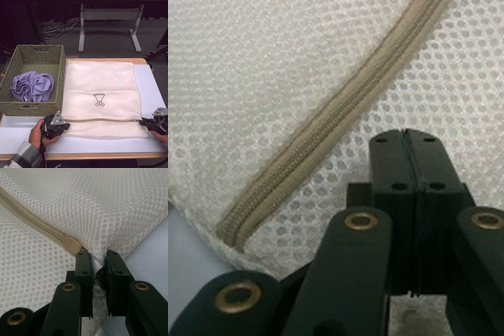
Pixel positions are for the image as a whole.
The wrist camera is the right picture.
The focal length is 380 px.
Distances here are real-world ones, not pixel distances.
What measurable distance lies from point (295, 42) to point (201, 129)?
0.132 ft

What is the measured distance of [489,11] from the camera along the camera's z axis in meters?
0.123

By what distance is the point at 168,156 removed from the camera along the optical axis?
0.106 meters

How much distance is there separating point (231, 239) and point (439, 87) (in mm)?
74

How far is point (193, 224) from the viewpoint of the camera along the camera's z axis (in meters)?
0.107

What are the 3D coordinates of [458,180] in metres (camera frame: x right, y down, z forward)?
(0.026, 0.003, 0.077)

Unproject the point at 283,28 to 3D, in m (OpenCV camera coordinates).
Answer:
(-0.017, -0.045, 0.126)

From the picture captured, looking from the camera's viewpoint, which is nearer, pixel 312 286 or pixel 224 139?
pixel 312 286

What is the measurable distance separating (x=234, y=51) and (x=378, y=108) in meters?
0.050

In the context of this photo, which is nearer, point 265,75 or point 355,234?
point 355,234

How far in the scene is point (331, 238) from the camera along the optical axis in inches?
2.70

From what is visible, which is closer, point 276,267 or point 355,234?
point 355,234

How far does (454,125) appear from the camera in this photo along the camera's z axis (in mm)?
108

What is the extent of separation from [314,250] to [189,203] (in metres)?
0.036

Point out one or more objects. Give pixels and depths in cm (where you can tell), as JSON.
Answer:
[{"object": "mesh", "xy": [227, 77]}, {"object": "zipper", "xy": [357, 103], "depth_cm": 10.9}]

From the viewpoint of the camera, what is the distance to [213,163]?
0.106 metres

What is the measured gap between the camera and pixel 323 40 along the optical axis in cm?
12.2

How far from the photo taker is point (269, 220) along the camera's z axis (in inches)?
3.93
